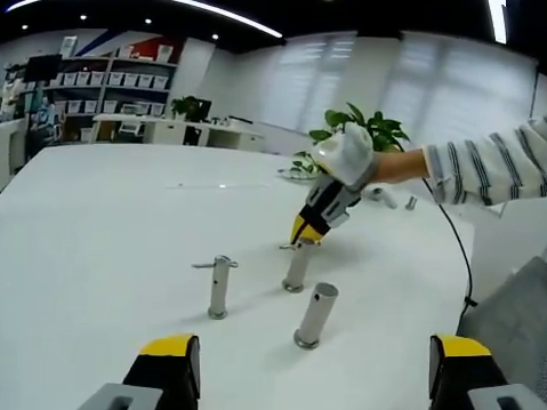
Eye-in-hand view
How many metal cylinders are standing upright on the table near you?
Three metal cylinders are standing on the table.

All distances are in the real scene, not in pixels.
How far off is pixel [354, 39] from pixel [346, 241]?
3.520 meters

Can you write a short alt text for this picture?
A gloved hand holds a yellow-tipped gripping tool at a metal pin on a white table in a bright office-like room.

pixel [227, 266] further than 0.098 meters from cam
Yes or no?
yes

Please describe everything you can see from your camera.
I'm looking across a large white table with upright metal pins on it, and my own yellow-tipped fingers show at the bottom of the view. On the right, someone in a striped sleeve and a pale glove is working on one of the pins with a yellow-tipped tool. Behind them are a leafy green plant, covered windows, and shelves filled with white bins.

